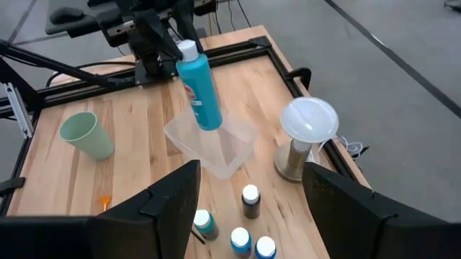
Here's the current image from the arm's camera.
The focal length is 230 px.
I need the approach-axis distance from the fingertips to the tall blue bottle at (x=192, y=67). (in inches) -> 10.1 inches
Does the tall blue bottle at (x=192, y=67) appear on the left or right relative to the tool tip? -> left
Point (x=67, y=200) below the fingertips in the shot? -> yes
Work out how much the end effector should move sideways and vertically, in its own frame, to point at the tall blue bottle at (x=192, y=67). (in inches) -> 2.7 inches to the left, 0.9 inches up
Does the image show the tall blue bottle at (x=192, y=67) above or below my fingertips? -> above
